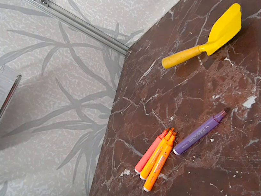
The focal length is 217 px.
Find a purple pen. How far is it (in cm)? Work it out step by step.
Position in the image: (200, 132)
Endpoints: (175, 154), (225, 111)
Apparent span = √((225 − 175)² + (154 − 111)²) = 66 px
Real span ≈ 11.4 cm
Distance from the camera = focal length × real span / apparent span = 217 × 11.4 / 66 = 37.5 cm
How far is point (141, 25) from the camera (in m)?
0.82
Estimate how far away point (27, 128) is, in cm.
72.0
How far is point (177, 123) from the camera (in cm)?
44.0
